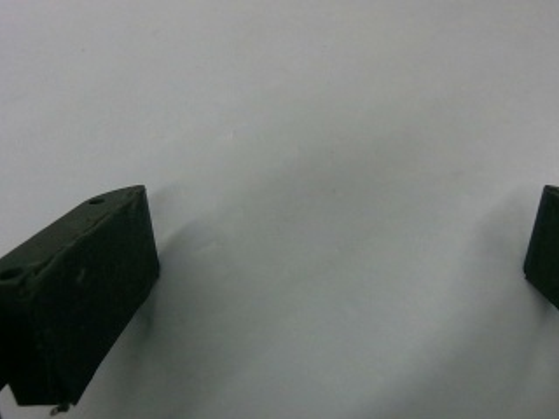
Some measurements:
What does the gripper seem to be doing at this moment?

Hovering open, holding nothing

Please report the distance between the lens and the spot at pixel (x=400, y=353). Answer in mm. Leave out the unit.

90

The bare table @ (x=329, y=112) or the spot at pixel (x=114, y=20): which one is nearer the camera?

bare table @ (x=329, y=112)

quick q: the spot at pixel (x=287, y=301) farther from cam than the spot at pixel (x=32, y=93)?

Nope.

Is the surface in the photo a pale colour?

Yes, the surface is a pale grey or white.

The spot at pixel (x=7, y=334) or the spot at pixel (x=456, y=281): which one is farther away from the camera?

spot at pixel (x=456, y=281)

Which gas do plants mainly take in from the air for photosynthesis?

Carbon dioxide

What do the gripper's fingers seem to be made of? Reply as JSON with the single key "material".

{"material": "plastic or rubber"}

